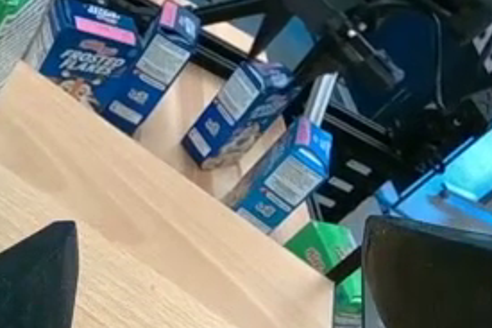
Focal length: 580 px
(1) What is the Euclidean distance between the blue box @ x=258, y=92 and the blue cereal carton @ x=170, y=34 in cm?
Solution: 11.5 centimetres
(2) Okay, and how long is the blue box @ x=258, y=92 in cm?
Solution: 14.5 centimetres
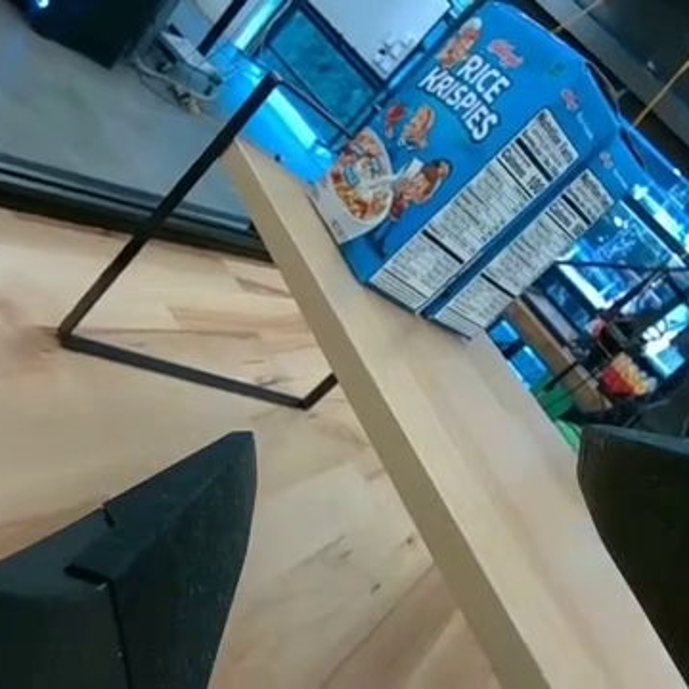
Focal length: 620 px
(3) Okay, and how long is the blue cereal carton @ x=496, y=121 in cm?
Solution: 12.0 centimetres
